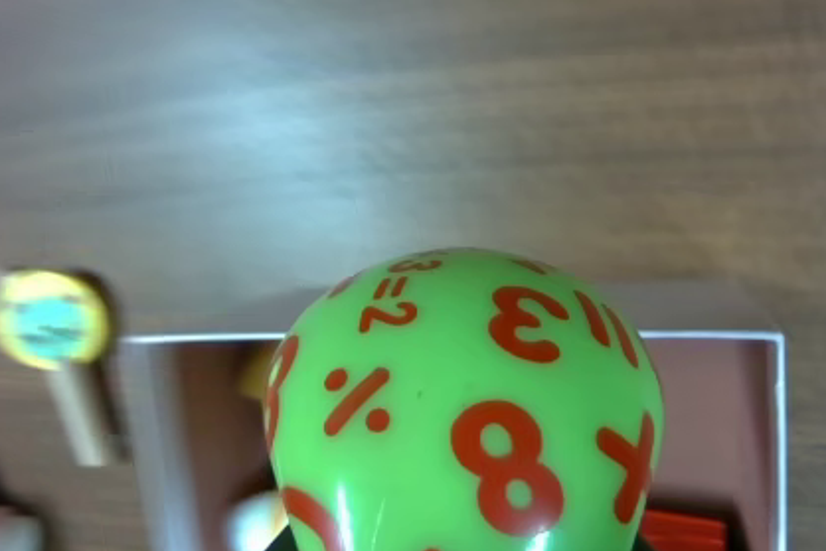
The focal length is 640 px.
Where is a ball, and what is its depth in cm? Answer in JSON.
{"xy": [471, 443], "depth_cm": 6.6}
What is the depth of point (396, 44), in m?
0.260
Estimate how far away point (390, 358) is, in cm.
7.2
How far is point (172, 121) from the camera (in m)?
0.295
